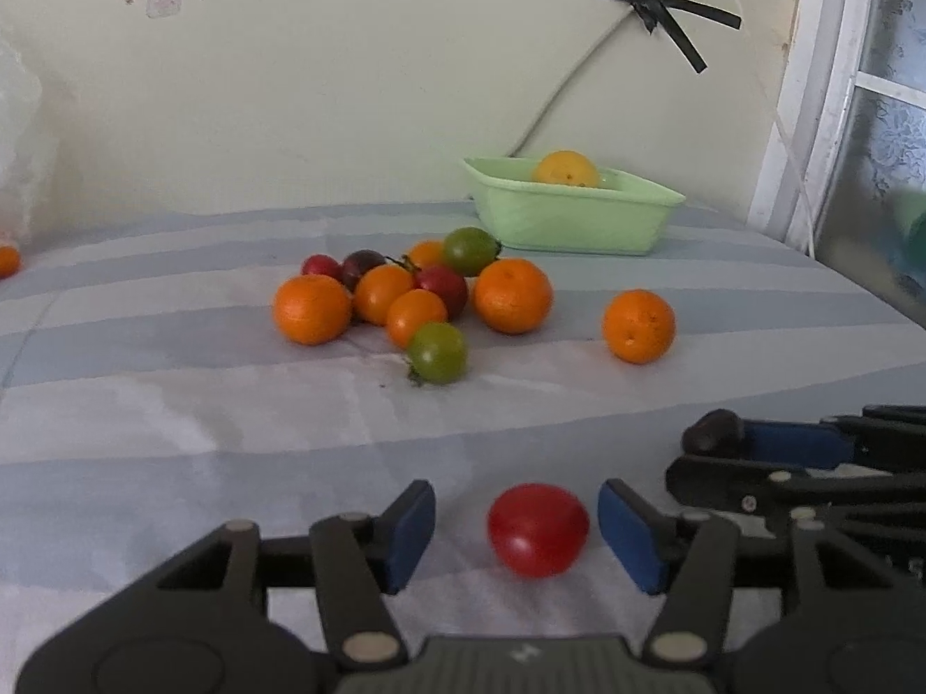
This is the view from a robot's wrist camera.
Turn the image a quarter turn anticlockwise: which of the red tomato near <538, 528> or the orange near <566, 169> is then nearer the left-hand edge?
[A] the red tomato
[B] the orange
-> B
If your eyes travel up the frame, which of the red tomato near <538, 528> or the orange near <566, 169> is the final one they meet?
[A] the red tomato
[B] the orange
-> B
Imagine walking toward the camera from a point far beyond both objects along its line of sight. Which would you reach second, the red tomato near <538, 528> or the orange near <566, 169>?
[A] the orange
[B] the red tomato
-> B
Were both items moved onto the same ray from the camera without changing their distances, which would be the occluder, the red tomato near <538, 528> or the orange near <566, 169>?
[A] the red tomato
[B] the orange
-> A
